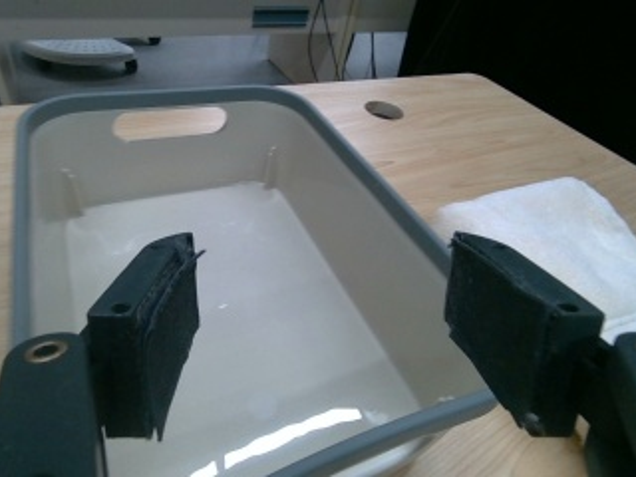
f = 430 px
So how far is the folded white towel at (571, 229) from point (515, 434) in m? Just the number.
0.161

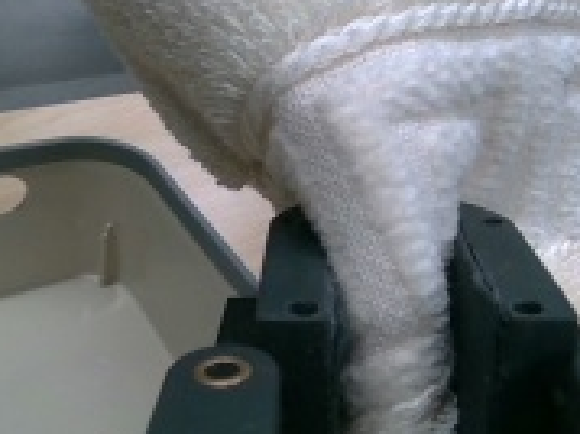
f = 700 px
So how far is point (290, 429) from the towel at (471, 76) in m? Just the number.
0.053

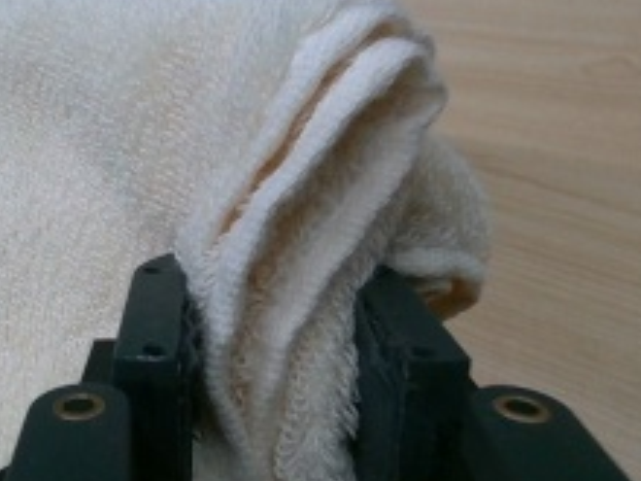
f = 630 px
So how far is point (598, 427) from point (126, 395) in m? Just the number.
0.144

